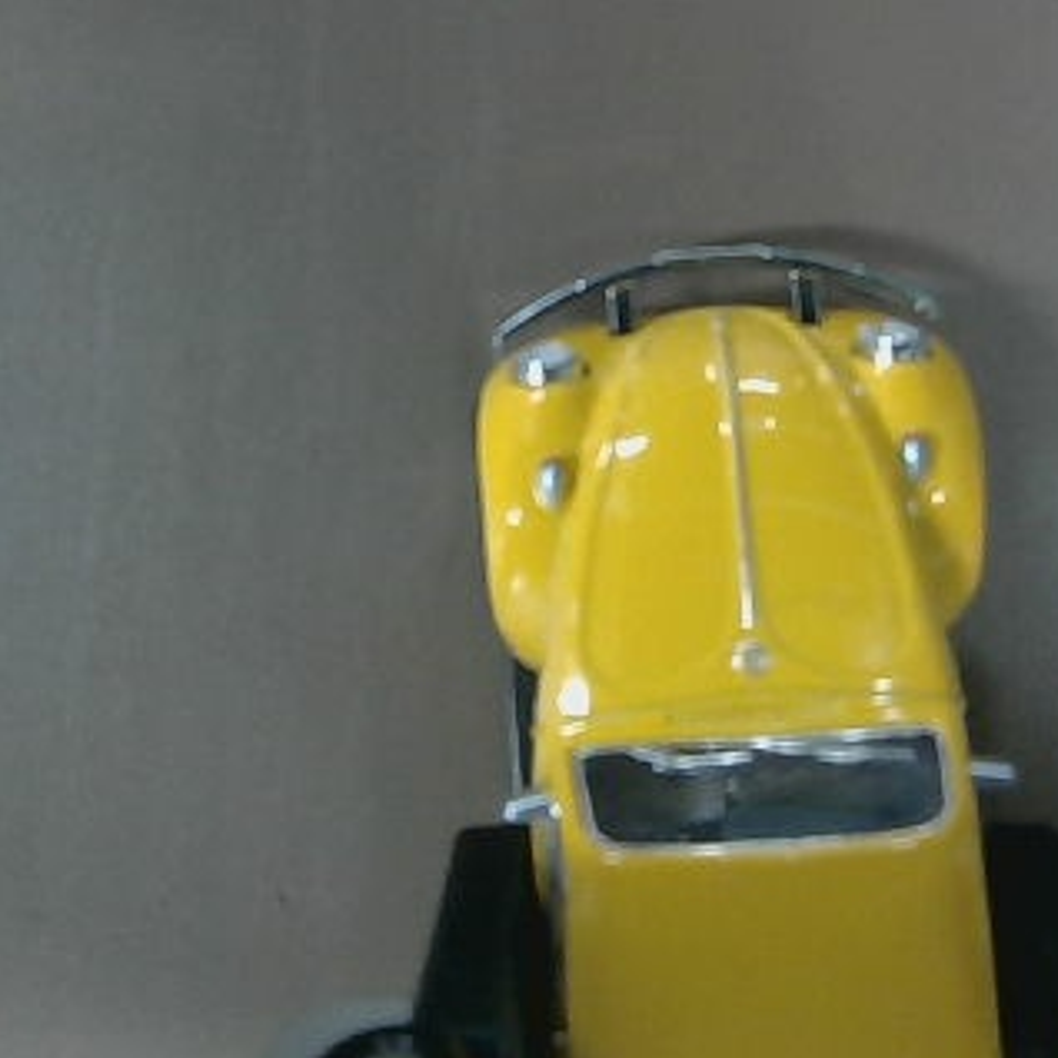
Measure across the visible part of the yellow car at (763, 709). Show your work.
Actual size ≈ 3.7 cm
Opposite edges: (529, 719), (961, 702)
Apparent size = √((961 - 529)² + (719 - 702)²) = 432 px
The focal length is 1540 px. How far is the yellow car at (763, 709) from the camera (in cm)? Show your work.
Depth = focal length × actual size / apparent size = 1540 × 3.7 / 432 = 13.2 cm
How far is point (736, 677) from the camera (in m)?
0.130
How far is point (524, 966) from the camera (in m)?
0.136
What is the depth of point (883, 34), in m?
0.164
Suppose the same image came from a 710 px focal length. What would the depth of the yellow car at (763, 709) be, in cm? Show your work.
Depth = focal length × actual size / apparent size = 710 × 3.7 / 432 = 6.1 cm
